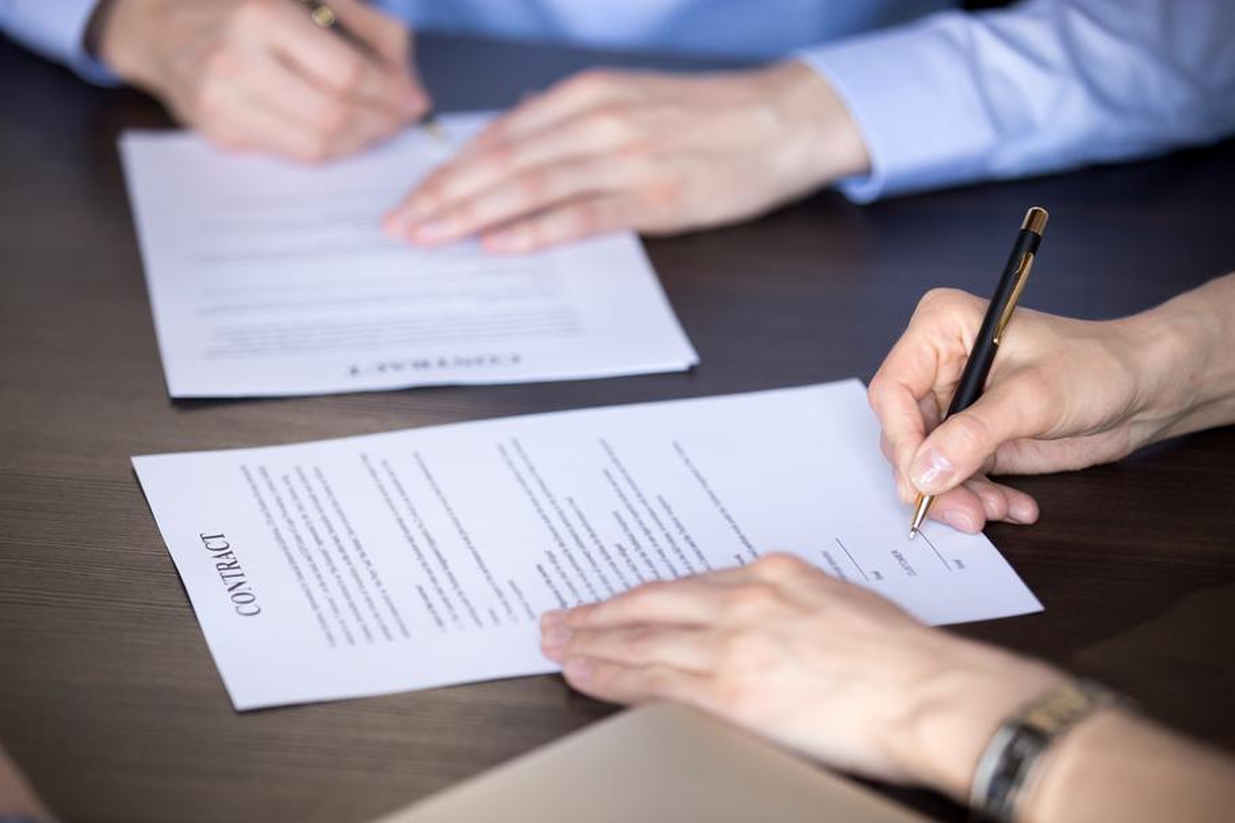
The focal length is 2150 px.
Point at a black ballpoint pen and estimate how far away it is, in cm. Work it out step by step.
Location: (993, 330)
Opposite edges: (909, 536), (1042, 209)
Size in pixels = sqrt((1042 - 909)**2 + (536 - 209)**2) = 353 px
Real size ~ 12.6 cm
Depth = focal length * real size / size in pixels = 2150 * 12.6 / 353 = 76.7 cm
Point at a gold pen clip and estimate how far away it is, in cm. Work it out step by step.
Location: (1023, 268)
Opposite edges: (998, 344), (1040, 207)
Size in pixels = sqrt((1040 - 998)**2 + (344 - 207)**2) = 143 px
Real size ~ 5.1 cm
Depth = focal length * real size / size in pixels = 2150 * 5.1 / 143 = 76.7 cm
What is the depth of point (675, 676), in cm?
68.1
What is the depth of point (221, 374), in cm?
84.4
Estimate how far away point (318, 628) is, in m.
0.711
